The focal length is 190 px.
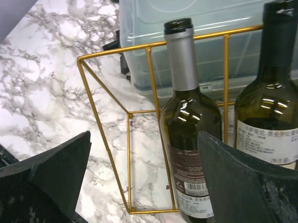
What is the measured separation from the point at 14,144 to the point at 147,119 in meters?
0.333

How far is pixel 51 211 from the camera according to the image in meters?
0.093

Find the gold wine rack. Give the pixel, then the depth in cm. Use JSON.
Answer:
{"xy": [140, 111], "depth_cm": 39.3}

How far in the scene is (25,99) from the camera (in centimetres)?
48.4

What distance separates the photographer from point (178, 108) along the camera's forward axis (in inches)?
8.01

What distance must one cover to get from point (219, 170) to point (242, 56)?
18.5 cm

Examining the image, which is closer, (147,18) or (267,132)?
(267,132)

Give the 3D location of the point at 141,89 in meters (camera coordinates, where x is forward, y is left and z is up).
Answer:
(0.293, 0.012, 0.034)

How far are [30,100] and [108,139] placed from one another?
0.251 m

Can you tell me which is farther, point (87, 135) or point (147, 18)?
point (147, 18)

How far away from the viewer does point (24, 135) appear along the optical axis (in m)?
0.449

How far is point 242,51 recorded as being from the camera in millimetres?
224

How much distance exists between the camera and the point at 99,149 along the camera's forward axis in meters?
0.398

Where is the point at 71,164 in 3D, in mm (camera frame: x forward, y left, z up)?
(114, 48, -33)

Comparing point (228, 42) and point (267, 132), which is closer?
point (267, 132)

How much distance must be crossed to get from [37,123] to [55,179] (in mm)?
422

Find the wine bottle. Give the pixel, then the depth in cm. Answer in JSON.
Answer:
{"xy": [189, 125], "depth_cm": 19.7}

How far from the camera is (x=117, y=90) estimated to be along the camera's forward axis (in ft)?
1.432

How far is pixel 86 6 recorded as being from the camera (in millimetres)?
553
